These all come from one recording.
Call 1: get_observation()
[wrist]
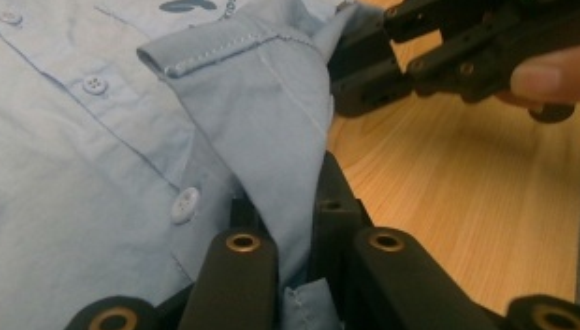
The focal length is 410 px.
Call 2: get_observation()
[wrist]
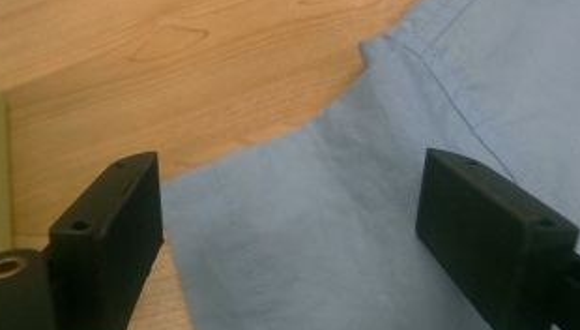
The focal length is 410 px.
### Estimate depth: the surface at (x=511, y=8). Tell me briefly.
In this image, the depth of the surface at (x=511, y=8) is roughly 0.148m.

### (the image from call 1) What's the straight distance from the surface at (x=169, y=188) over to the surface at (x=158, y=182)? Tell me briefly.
The distance of the surface at (x=169, y=188) from the surface at (x=158, y=182) is about 0.006m.

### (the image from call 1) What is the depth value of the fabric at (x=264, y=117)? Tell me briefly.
The camera is separated from the fabric at (x=264, y=117) by 0.102m.

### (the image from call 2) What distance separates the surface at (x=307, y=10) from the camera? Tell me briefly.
The surface at (x=307, y=10) lies at roughly 0.154m from the camera.

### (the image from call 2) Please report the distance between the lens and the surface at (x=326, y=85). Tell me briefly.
The range from the camera to the surface at (x=326, y=85) is 0.139m.

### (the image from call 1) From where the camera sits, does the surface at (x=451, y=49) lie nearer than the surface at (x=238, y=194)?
No.

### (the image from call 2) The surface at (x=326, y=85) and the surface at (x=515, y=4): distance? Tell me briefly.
The real-world distance between the surface at (x=326, y=85) and the surface at (x=515, y=4) is approximately 0.073m.

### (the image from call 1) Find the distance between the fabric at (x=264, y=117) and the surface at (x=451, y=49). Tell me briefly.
A straight line from the fabric at (x=264, y=117) to the surface at (x=451, y=49) would be 0.126m long.

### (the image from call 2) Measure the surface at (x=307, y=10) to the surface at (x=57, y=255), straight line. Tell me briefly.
The Euclidean distance from the surface at (x=307, y=10) to the surface at (x=57, y=255) measures 0.126m.

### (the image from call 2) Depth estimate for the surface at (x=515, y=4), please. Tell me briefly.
Along the camera's viewing axis, the surface at (x=515, y=4) is 0.149m out.

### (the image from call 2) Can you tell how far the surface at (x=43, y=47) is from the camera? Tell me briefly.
The distance between the lens and the surface at (x=43, y=47) is 0.155m.

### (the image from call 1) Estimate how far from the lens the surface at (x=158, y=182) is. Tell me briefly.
Relative to the camera, the surface at (x=158, y=182) sits at a depth of 0.179m.

